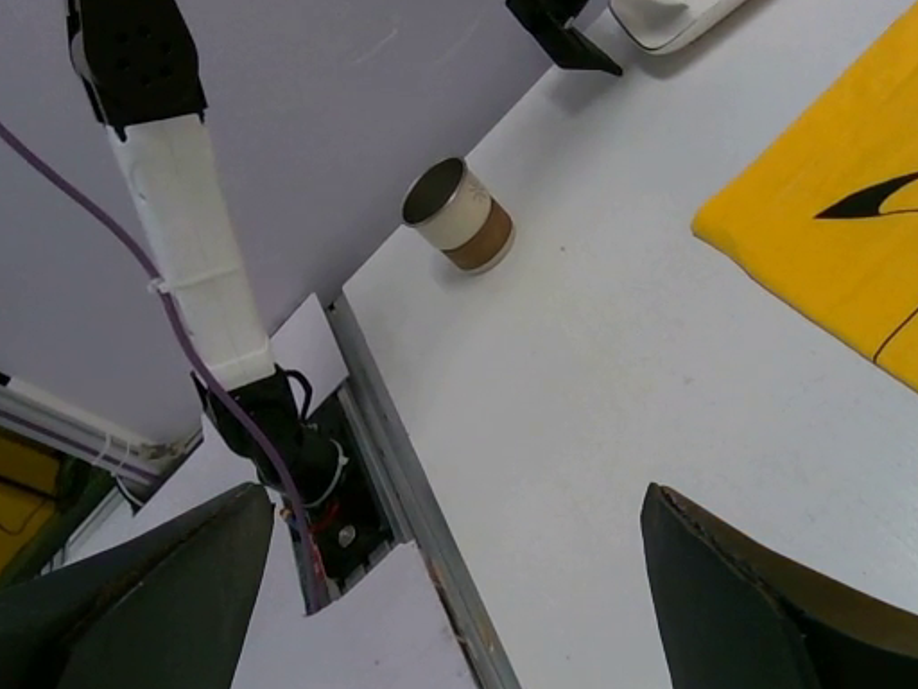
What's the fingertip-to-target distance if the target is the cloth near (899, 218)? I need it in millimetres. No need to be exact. 390
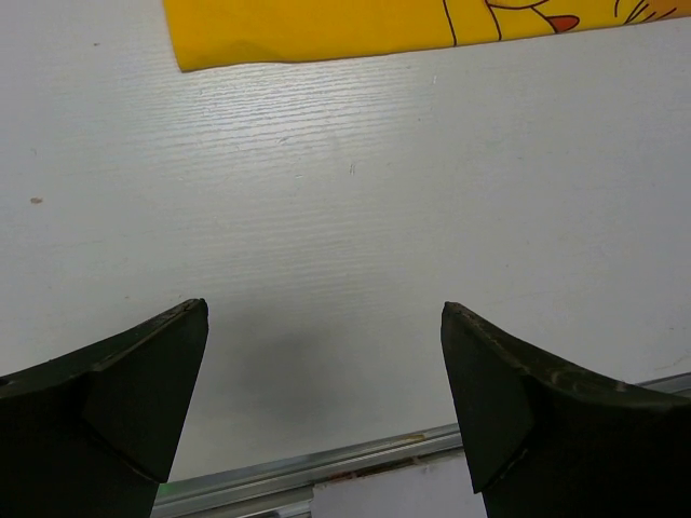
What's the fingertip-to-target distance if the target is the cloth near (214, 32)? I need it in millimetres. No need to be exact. 205
